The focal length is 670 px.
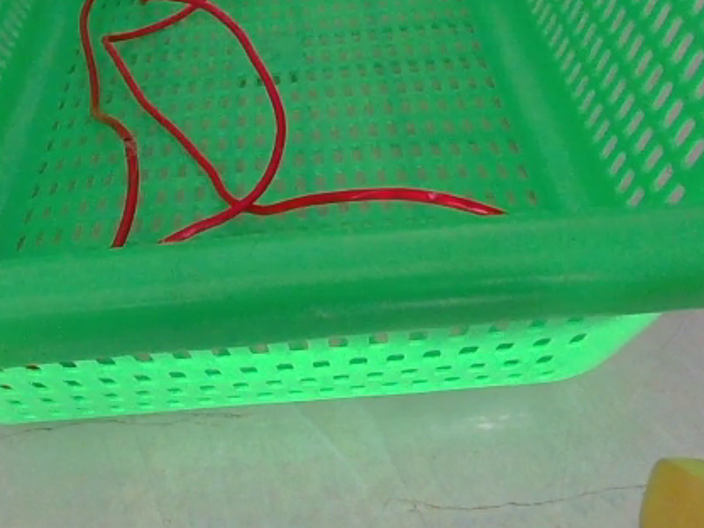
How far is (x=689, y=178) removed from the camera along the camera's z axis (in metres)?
0.168

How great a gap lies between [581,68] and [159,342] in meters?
0.184

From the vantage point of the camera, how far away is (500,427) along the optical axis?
0.566 ft

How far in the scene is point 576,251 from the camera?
0.085 metres

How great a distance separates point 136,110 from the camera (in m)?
0.246

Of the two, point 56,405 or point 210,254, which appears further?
point 56,405

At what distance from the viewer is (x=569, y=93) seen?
0.225m

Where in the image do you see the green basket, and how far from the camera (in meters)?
[273, 283], 0.083 meters

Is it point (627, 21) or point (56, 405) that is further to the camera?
point (627, 21)

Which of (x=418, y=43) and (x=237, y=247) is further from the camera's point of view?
(x=418, y=43)

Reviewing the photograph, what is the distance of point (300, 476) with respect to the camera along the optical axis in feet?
0.543

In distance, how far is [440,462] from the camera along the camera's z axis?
0.549 feet

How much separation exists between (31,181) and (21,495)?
109mm

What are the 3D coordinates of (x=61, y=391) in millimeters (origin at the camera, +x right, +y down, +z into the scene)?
(-62, 27, 138)

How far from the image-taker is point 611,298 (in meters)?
0.086

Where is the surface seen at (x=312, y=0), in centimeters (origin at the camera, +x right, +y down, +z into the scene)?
(-1.8, -11.6, 29.0)

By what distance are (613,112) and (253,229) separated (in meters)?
0.113
